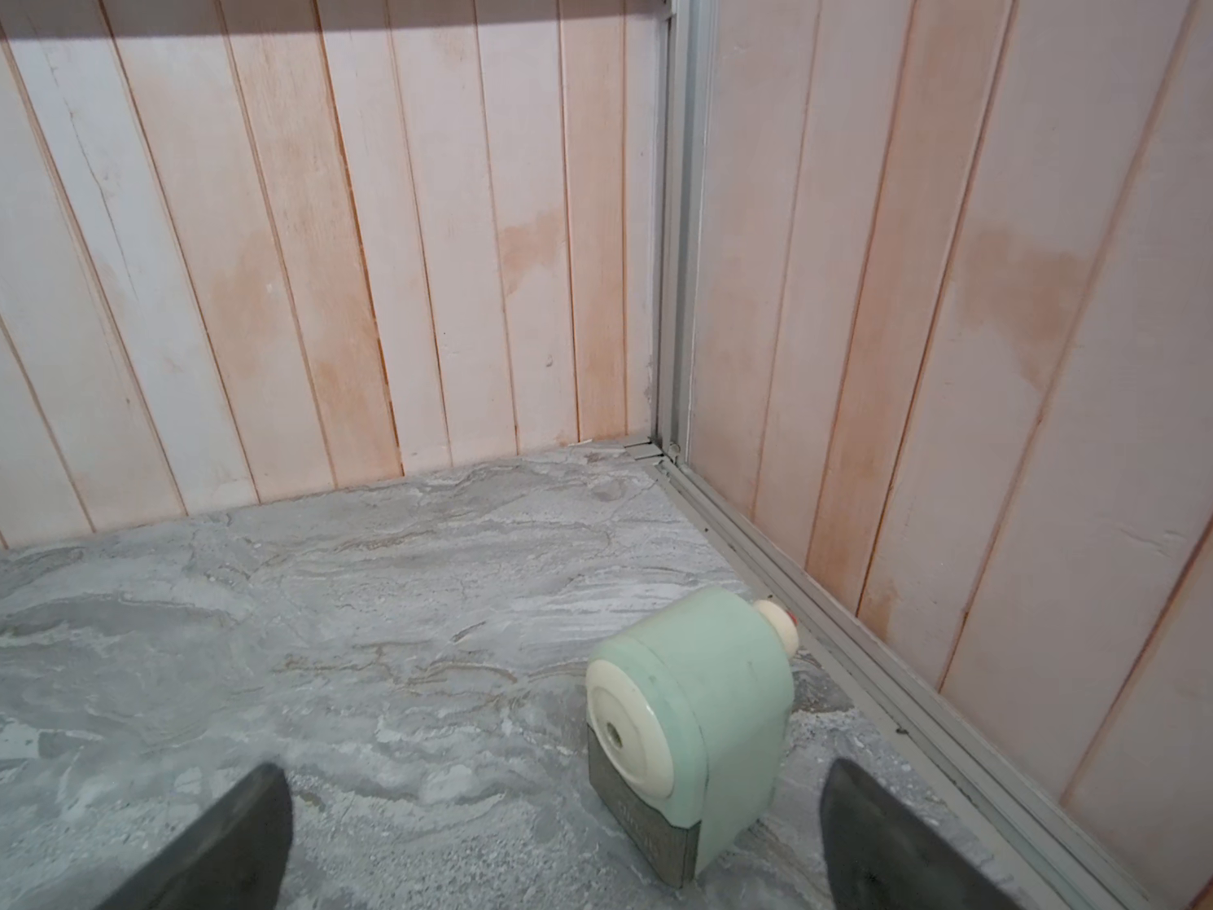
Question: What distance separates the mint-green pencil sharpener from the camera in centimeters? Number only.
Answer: 17.8

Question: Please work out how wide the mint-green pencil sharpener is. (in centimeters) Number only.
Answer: 7.6

